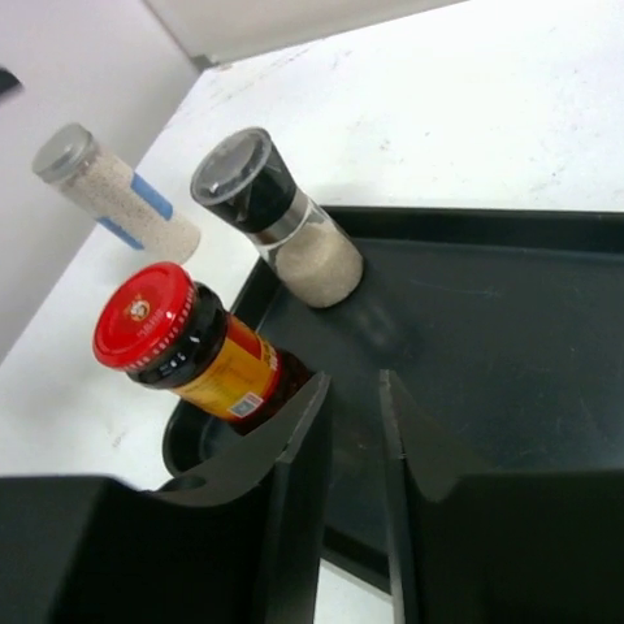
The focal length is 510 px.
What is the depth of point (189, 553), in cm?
5.4
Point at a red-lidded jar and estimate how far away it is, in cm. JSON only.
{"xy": [167, 332], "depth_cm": 26.0}
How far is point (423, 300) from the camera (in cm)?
36.3
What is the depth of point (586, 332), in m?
0.297
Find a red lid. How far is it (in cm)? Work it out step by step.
Pixel: (143, 317)
Edges: (99, 361), (187, 273)
Size in the image = sqrt((187 - 99)**2 + (361 - 273)**2) = 124 px
True size ~ 6.4 cm
Distance from the camera = focal length * true size / size in the image = 510 * 6.4 / 124 = 26.3 cm
